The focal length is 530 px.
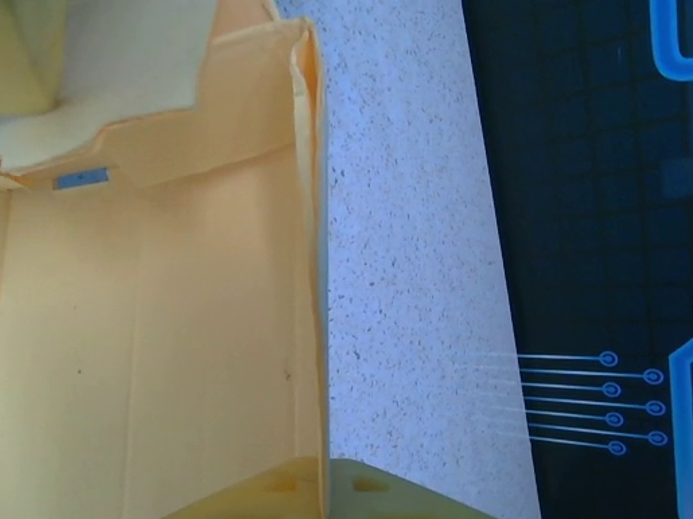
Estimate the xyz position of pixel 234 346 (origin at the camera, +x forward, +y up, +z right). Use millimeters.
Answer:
(126, -21, -27)

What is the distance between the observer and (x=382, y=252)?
351 mm

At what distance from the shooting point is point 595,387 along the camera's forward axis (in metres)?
0.575

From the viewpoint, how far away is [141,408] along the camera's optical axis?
0.423 ft

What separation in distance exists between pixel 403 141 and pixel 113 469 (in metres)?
0.306

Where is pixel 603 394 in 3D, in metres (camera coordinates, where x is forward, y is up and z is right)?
(0.573, -0.146, 0.277)

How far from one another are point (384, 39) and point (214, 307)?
11.60 inches

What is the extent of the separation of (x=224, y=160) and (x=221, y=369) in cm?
5.1

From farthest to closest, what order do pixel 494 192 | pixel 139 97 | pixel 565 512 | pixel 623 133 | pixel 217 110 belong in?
1. pixel 565 512
2. pixel 494 192
3. pixel 623 133
4. pixel 217 110
5. pixel 139 97

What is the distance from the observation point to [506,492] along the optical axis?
1.752 ft

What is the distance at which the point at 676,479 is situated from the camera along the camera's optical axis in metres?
0.563

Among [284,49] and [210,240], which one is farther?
[210,240]

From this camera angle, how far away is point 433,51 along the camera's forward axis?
0.436 meters

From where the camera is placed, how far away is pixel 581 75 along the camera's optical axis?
488 mm

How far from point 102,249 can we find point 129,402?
4.1 cm

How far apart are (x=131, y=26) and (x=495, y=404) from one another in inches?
19.85

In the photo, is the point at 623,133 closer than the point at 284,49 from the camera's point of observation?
No

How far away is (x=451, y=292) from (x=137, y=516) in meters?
0.348

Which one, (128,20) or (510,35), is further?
(510,35)

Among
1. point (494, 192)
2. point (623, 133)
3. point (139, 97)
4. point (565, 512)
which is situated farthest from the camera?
point (565, 512)

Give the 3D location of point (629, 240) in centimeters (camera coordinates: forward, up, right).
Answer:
(51.4, 1.8, 26.8)

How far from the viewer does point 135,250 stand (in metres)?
0.136

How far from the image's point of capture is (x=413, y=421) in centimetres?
37.5
